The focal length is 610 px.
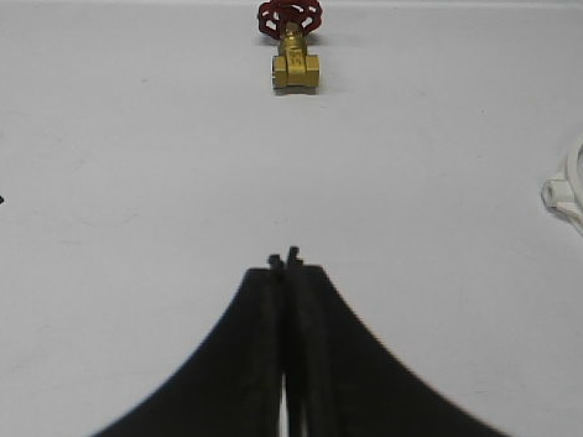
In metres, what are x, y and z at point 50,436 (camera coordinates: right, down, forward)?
(-0.117, 0.105, 0.305)

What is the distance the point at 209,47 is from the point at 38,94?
135 mm

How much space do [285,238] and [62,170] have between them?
155 millimetres

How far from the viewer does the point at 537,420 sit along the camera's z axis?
0.325 metres

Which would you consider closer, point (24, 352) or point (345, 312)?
point (345, 312)

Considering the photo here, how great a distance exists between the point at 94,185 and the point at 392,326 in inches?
8.16

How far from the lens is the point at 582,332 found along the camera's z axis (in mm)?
356

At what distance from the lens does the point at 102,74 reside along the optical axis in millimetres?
455

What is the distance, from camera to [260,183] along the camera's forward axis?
404 millimetres

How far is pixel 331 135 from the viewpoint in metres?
0.434

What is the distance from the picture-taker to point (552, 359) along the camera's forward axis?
34.5 centimetres

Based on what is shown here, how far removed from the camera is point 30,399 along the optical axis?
314 millimetres

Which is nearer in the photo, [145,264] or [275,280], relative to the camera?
[275,280]

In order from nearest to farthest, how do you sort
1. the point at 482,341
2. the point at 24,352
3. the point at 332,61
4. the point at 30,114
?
the point at 24,352 < the point at 482,341 < the point at 30,114 < the point at 332,61

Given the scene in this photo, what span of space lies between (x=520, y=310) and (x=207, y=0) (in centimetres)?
35.4

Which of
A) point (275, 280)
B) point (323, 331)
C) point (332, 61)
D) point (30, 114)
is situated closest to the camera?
point (323, 331)

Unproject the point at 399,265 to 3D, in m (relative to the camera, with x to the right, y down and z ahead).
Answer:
(0.065, 0.028, 0.374)

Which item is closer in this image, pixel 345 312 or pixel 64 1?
pixel 345 312

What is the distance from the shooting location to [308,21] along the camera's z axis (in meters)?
0.503

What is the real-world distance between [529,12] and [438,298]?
1.027ft

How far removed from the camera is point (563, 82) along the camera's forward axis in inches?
19.00

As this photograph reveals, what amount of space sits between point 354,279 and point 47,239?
0.611ft

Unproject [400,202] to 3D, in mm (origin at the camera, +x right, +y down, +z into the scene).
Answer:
(72, -11, 402)
